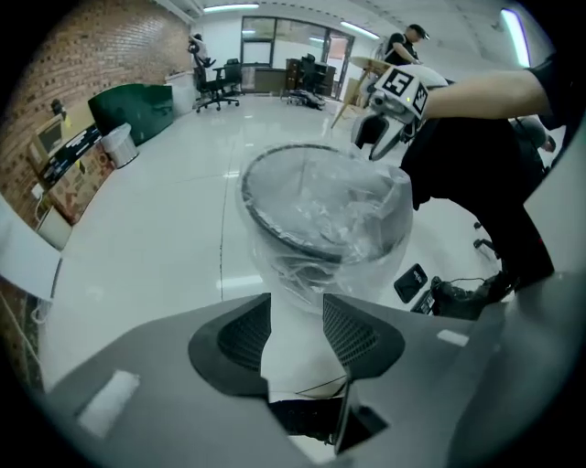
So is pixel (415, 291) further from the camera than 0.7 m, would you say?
Nope
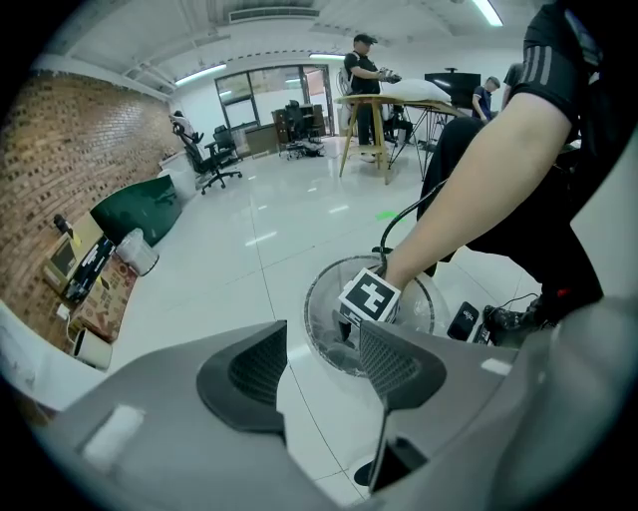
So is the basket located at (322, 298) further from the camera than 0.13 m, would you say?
Yep
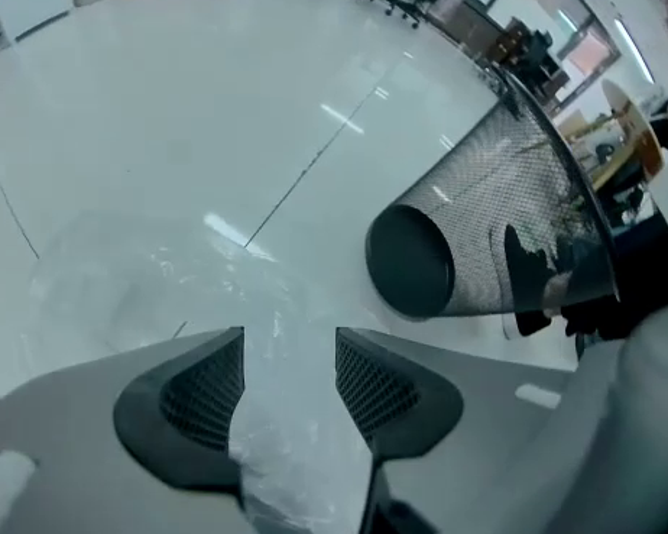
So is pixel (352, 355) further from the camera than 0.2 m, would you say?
Nope
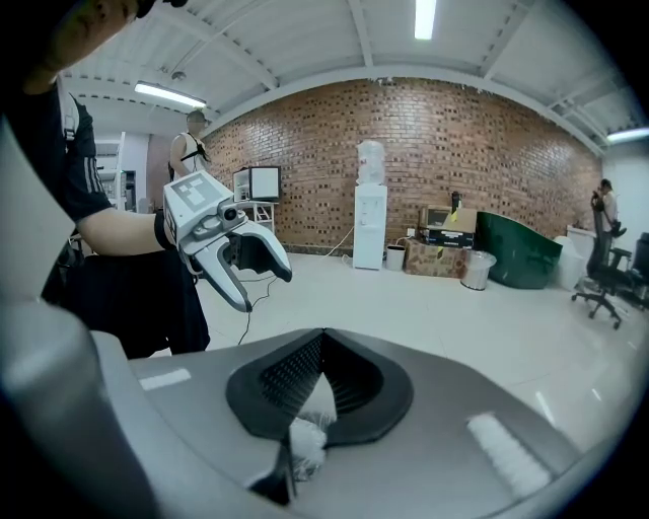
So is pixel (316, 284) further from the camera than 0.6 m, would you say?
Yep
